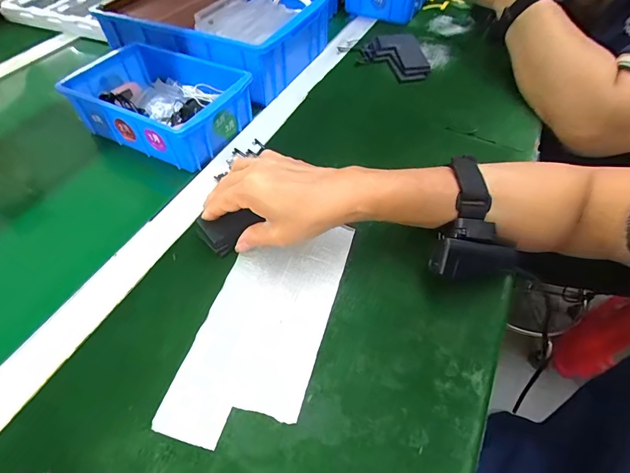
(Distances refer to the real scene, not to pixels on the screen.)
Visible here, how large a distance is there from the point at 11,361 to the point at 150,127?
0.815ft

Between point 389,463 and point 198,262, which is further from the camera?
point 198,262

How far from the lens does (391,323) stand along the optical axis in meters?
0.310

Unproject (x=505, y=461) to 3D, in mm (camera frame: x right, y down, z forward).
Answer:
(177, 209, 343)

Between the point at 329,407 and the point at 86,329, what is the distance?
0.687 feet

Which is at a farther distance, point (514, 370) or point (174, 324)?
point (514, 370)

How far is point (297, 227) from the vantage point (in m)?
0.297

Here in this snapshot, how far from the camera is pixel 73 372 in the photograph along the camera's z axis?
0.287 m

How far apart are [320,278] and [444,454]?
0.525 ft

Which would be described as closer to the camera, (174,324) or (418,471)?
(418,471)

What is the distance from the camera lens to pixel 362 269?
33.9cm

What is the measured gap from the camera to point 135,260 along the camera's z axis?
1.138 ft

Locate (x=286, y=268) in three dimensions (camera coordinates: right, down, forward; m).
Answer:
(-0.026, 0.030, 0.342)

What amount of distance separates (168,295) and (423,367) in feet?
0.728

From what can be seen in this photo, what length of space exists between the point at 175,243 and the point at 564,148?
0.499m

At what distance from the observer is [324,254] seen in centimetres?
34.8

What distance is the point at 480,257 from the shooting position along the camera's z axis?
0.967ft

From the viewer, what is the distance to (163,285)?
333 mm

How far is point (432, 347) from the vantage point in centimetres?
29.4

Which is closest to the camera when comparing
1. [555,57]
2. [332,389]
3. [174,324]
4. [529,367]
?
[332,389]

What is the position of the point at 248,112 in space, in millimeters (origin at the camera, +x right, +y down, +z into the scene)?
(-85, -159, 473)

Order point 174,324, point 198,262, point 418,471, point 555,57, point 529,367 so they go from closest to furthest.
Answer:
point 418,471 → point 174,324 → point 198,262 → point 555,57 → point 529,367

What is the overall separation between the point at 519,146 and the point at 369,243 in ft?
0.841
